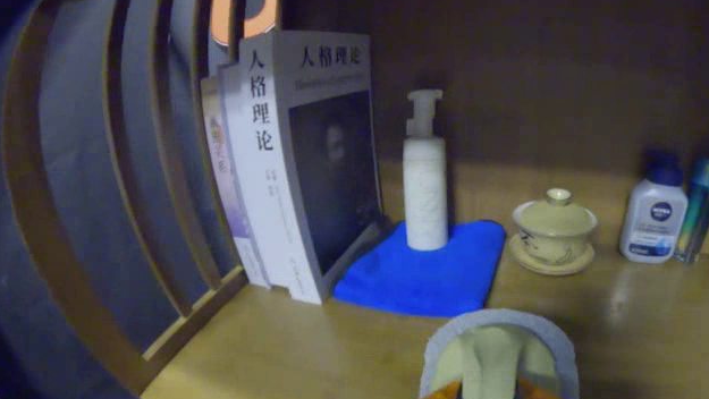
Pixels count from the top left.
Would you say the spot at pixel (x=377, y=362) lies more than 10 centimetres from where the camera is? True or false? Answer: True.
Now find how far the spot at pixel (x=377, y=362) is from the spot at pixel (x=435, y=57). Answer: 32.7 centimetres.
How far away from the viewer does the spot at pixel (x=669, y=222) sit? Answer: 26.0 centimetres.
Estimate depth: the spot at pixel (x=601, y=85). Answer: 27.9 centimetres.
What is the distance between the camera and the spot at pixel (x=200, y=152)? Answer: 32.5 centimetres.
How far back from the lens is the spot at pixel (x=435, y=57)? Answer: 34.7 centimetres.
